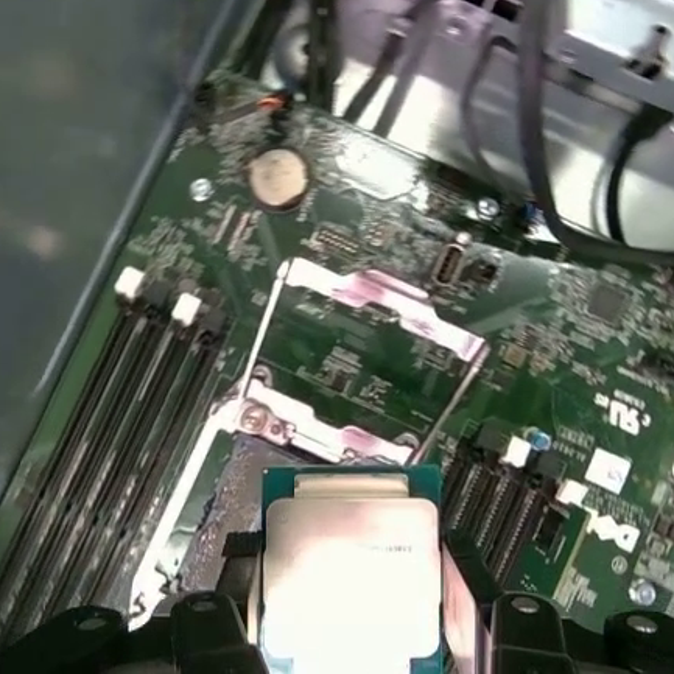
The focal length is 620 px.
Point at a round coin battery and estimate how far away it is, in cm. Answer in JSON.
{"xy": [276, 178], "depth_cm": 21.3}
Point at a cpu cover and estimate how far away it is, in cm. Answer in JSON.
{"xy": [361, 288], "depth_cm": 21.3}
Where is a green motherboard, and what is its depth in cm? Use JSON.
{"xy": [631, 396], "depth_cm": 21.3}
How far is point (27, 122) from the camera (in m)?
0.139
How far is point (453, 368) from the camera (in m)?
0.213
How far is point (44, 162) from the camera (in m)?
0.153
